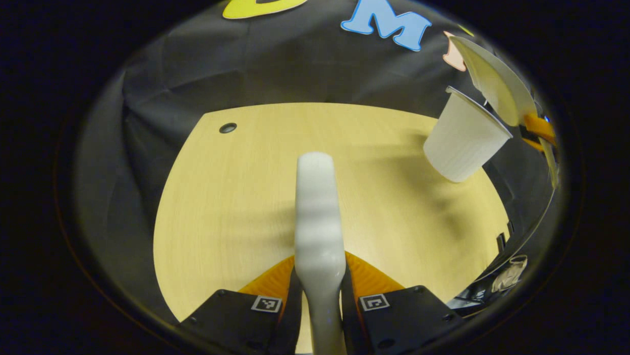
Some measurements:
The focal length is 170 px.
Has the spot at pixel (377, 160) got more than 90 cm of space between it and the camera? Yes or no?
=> no
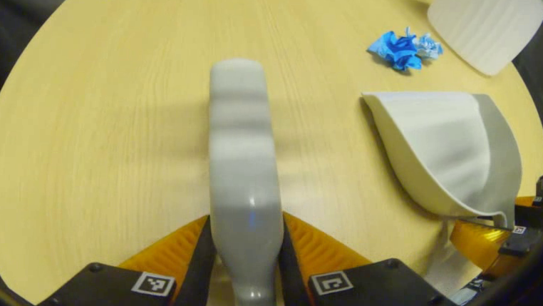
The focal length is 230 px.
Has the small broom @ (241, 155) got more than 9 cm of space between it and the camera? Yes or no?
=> yes
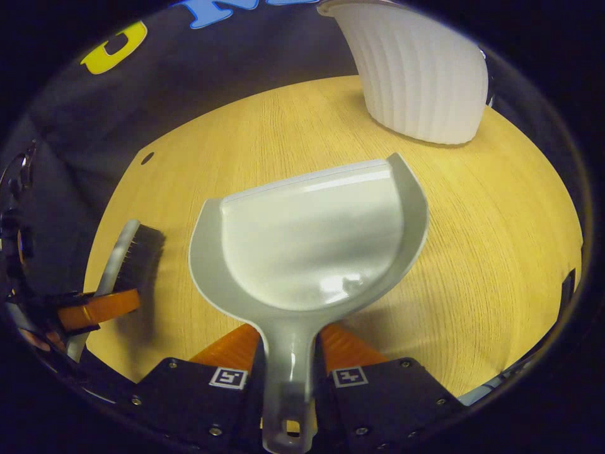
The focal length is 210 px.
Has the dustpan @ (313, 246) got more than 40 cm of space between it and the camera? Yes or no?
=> no
